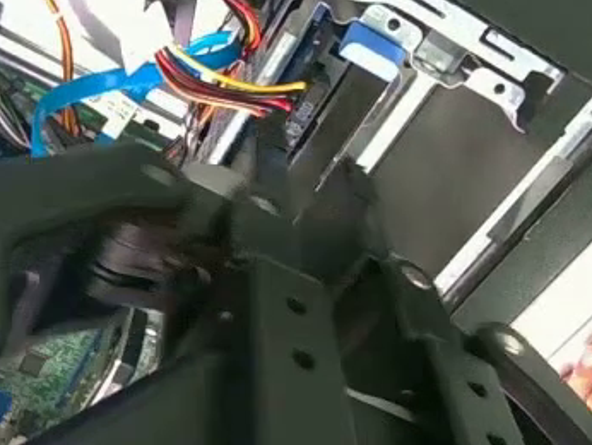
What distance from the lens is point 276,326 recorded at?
85 mm

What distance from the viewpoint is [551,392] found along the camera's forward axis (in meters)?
0.110

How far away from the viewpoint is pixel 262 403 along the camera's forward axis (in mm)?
71

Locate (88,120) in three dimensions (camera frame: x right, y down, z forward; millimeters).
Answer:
(-97, -48, 313)

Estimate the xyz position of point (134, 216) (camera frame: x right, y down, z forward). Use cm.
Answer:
(-2.4, -0.1, 10.2)

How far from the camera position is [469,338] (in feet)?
0.392

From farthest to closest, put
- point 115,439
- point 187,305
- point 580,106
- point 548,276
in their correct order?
1. point 548,276
2. point 580,106
3. point 187,305
4. point 115,439

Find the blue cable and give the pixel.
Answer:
(103, 84)

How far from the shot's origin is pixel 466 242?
0.695ft

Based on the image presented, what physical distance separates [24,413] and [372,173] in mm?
291

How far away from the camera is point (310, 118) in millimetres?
199

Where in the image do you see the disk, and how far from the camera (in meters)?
(370, 40), 0.184 meters

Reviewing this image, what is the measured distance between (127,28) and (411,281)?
0.265 meters

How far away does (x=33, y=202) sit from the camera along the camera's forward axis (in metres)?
0.087

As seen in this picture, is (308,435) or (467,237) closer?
(308,435)

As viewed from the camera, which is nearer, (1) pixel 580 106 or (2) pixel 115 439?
(2) pixel 115 439

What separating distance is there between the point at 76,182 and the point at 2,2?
0.276 metres

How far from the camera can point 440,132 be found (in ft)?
1.040

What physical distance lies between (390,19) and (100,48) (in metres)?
0.207
